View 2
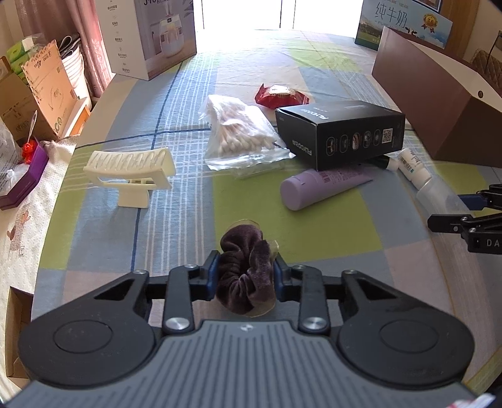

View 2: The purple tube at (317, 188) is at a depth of 196 mm.
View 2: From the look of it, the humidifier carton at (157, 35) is 302 mm from the camera.
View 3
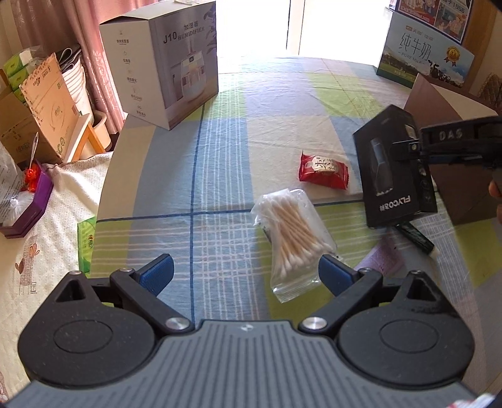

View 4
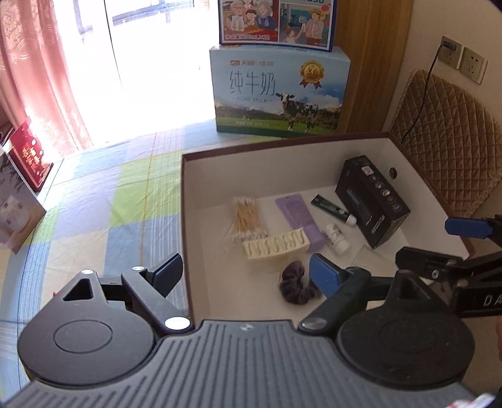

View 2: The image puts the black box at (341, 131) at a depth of 190 mm.
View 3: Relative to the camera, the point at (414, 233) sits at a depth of 241 mm.
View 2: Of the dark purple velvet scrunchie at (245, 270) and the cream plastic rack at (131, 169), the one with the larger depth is the cream plastic rack.
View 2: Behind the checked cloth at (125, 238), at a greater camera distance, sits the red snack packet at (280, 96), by 84 mm.
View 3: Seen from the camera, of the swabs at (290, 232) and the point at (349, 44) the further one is the point at (349, 44).
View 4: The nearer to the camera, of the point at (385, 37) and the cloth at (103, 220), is the cloth at (103, 220).
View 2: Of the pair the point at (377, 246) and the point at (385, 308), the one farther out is the point at (377, 246).
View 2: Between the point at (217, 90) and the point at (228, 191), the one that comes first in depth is the point at (228, 191).
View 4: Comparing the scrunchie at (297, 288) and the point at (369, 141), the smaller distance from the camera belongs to the scrunchie at (297, 288).
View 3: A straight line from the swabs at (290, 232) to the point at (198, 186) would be 141 mm long.
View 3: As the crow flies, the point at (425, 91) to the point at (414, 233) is 257 mm.
